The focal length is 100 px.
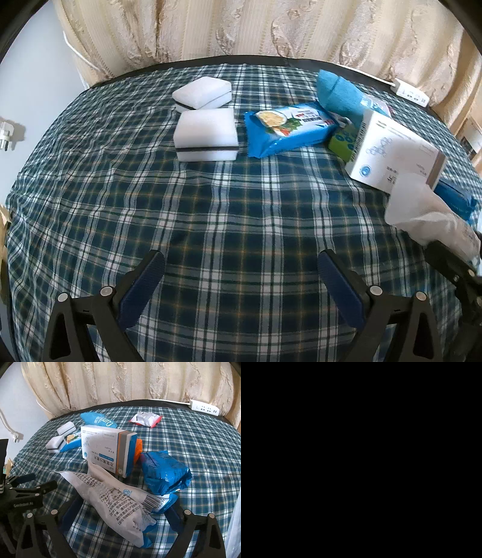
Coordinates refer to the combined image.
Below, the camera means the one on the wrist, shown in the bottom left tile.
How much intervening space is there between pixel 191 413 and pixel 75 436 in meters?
0.406

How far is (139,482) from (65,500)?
0.125 metres

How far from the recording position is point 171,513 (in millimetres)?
71

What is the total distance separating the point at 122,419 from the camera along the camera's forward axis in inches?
11.23

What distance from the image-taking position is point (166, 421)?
0.245m

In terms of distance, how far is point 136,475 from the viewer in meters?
0.148

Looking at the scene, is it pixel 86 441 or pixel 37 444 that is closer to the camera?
pixel 86 441

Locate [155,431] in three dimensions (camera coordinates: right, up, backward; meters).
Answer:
(0.084, 0.068, -0.218)

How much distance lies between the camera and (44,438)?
342 millimetres

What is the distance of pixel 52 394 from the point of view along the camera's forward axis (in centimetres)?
36.0

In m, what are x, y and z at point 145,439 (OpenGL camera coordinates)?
(0.053, 0.044, -0.203)

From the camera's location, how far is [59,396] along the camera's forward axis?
394mm

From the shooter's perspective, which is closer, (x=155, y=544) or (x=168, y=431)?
(x=155, y=544)

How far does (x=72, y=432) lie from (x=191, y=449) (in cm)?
34.0

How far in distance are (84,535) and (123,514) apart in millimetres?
81

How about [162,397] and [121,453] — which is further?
[162,397]

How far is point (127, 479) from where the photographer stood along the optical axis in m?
0.147
